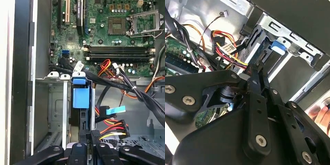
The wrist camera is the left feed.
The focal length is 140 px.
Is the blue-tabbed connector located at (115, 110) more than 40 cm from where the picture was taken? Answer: No
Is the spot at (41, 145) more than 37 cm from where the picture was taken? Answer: No
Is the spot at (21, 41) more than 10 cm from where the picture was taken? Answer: Yes
